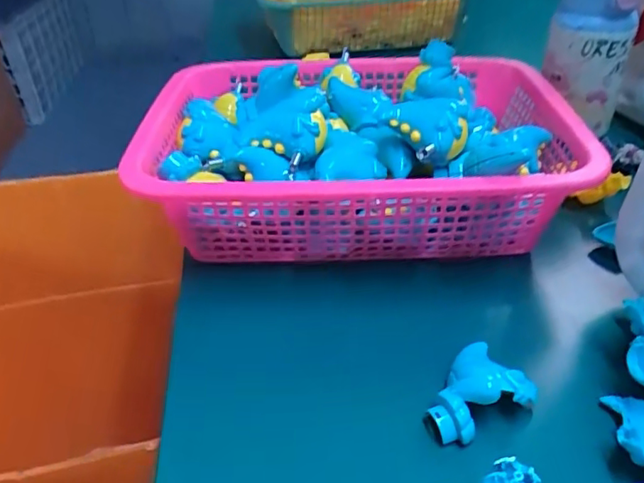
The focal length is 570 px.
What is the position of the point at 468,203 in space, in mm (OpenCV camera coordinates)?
(104, -27, 397)

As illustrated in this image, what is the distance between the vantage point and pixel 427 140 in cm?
40.3

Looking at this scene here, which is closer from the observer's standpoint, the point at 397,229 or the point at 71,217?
the point at 397,229

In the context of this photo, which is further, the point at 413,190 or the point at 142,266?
the point at 142,266

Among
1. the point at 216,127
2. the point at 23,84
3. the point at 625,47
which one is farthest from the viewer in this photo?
the point at 23,84

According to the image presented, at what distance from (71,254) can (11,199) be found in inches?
4.36

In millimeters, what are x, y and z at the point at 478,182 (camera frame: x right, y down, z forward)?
(103, -39, 370)

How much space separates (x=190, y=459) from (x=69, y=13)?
7.758 ft

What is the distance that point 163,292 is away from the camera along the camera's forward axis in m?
0.812

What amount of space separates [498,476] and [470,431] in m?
0.054

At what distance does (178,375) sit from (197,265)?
10.7cm

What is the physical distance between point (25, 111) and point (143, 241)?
189.2 cm

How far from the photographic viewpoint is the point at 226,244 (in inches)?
17.14

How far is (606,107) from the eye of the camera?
1.925ft

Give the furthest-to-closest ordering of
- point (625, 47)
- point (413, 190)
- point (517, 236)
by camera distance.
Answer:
point (625, 47) > point (517, 236) > point (413, 190)

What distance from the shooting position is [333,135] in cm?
43.6

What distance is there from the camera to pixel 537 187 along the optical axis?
383 mm

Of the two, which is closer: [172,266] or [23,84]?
[172,266]

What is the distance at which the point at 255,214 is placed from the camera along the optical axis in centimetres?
40.2

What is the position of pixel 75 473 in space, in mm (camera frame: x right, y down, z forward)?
(-169, 159, 398)

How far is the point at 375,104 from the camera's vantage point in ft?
1.602

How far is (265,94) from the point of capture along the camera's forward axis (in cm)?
48.3

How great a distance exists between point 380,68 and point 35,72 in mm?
2239
